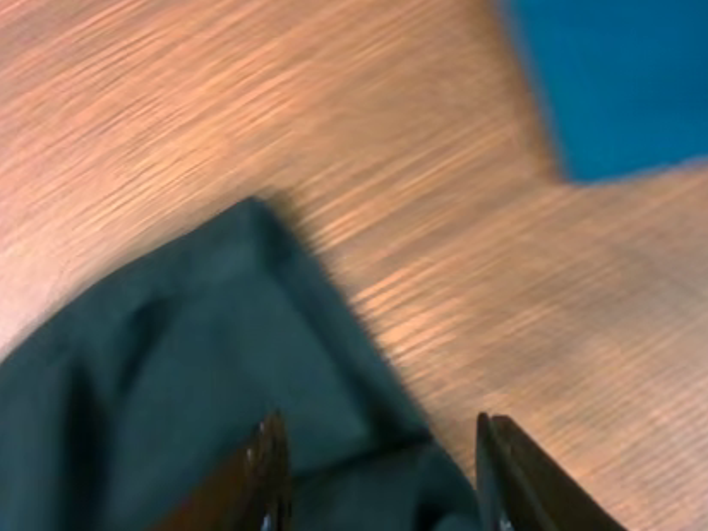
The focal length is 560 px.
To be level with the cloth @ column 213, row 340, the gripper must still advance 60 mm.
Compared with the fingertips, the cloth @ column 213, row 340 sits off to the side by 53 mm to the left.
